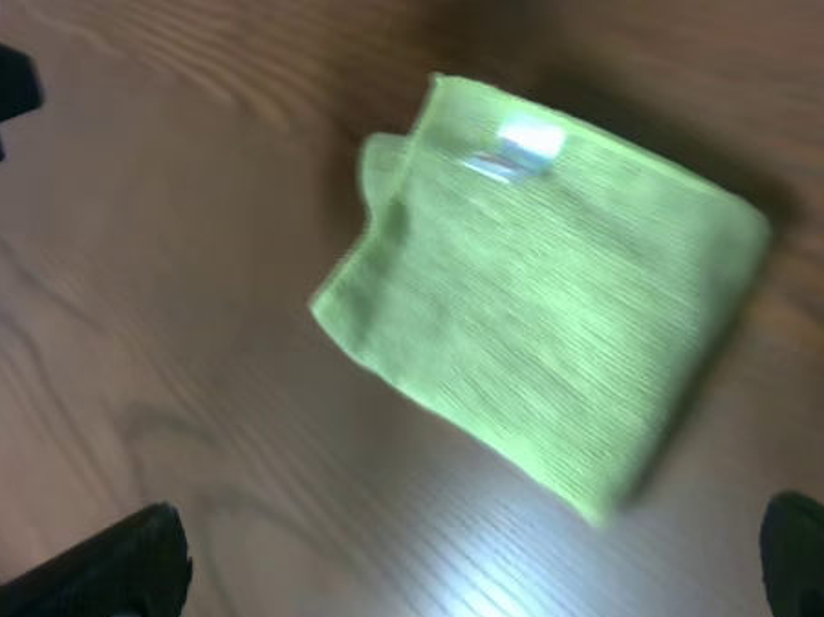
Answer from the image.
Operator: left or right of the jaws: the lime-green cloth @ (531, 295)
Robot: right
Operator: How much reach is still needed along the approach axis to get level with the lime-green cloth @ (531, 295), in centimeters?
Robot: approx. 13.3 centimeters
